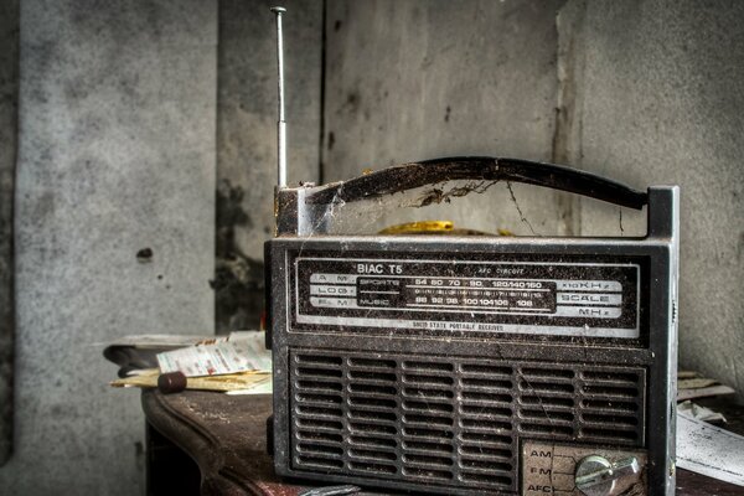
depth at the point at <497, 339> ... 566 millimeters.
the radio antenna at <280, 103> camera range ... 625 millimeters.
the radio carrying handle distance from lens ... 606 millimeters.
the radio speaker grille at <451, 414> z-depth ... 574 millimeters.
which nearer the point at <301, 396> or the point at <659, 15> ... The point at <301, 396>.
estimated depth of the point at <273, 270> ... 604 millimeters.
